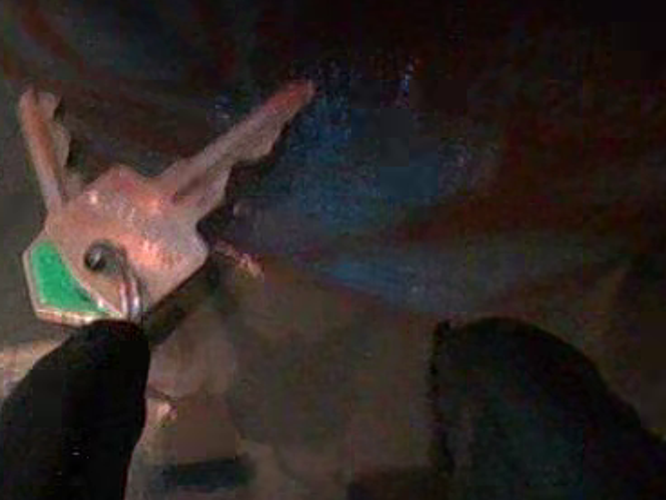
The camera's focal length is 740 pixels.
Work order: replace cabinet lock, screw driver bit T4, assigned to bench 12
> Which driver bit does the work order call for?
The work order calls for a T4 driver bit.
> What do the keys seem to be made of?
Metal
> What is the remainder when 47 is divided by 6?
5
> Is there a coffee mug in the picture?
No
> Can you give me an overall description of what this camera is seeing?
It is a dim, blurry close-up with two dark gripper fingers coming in from the bottom edge. At the left, keys with a bright green patch hang on a small ring near one finger. The background is dark and unclear, with bluish and reddish-brown areas.
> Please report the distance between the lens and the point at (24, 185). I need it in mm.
133
